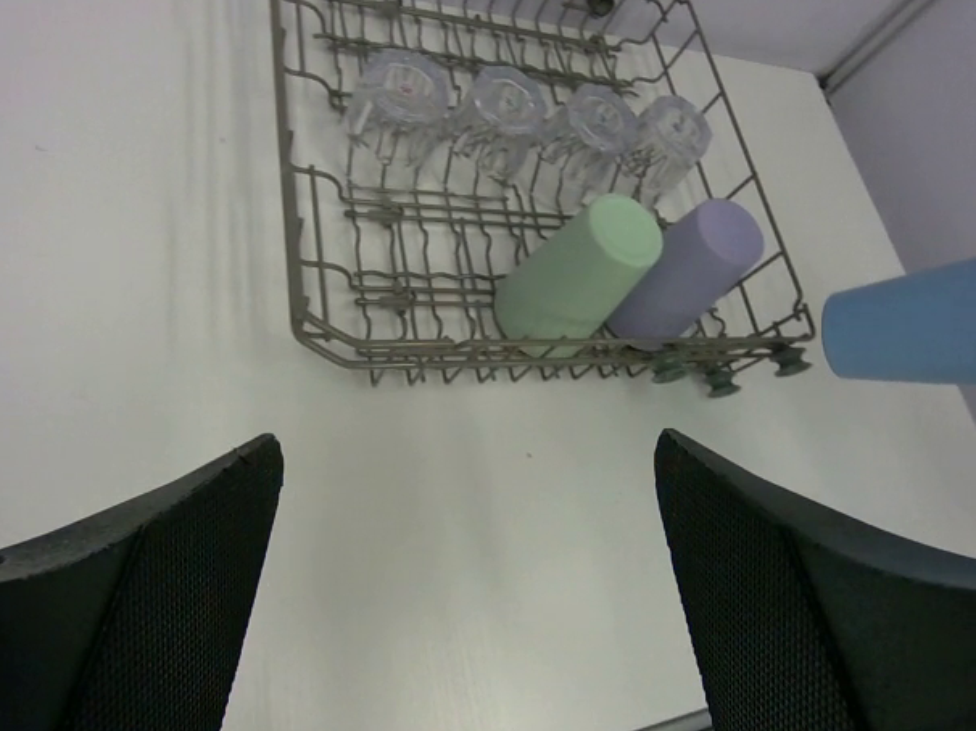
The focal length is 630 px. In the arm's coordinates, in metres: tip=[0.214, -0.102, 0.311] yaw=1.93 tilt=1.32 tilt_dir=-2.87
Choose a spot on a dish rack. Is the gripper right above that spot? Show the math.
Dish rack: at (398, 266)
Spot straight below the gripper: (317, 580)
Error right in the image ~ 0.043 m
Error up in the image ~ 0.248 m
Image right, in the arm's axes = (cos(yaw), sin(yaw)) = (cos(1.93), sin(1.93)) = (-0.352, 0.936)
Image up, in the arm's axes = (-sin(yaw), cos(yaw)) = (-0.936, -0.352)
Move = error right * image right + error up * image up = 0.043 * (-0.352, 0.936) + 0.248 * (-0.936, -0.352) = (-0.247, -0.047) m
Target = tip + move = (0.214, -0.102) + (-0.247, -0.047) = (-0.033, -0.149) m
Length of the move = sqrt((-0.247)**2 + (-0.047)**2) = 0.251 m
Lined up (within 0.02 m)? 0.251 >= 0.02, so no
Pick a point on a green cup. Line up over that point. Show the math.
Green cup: at (562, 292)
Spot straight below the gripper: (317, 580)
Error right in the image ~ 0.146 m
Error up in the image ~ 0.193 m
Image right, in the arm's axes = (cos(yaw), sin(yaw)) = (cos(1.93), sin(1.93)) = (-0.352, 0.936)
Image up, in the arm's axes = (-sin(yaw), cos(yaw)) = (-0.936, -0.352)
Move = error right * image right + error up * image up = 0.146 * (-0.352, 0.936) + 0.193 * (-0.936, -0.352) = (-0.232, 0.069) m
Target = tip + move = (0.214, -0.102) + (-0.232, 0.069) = (-0.018, -0.033) m
Length of the move = sqrt((-0.232)**2 + 0.069**2) = 0.242 m
Lined up before the move (within 0.02 m)? 0.242 >= 0.02, so no
